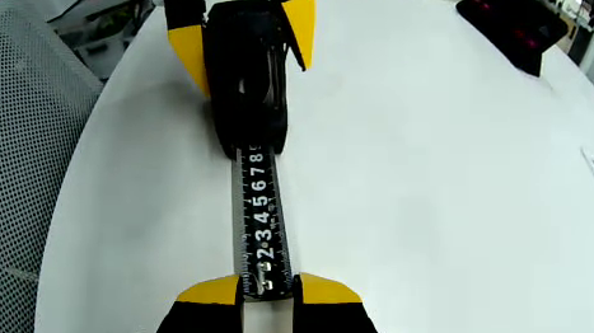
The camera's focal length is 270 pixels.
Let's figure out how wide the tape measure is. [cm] Roughly 2.5 cm
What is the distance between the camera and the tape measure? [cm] Roughly 11.9 cm
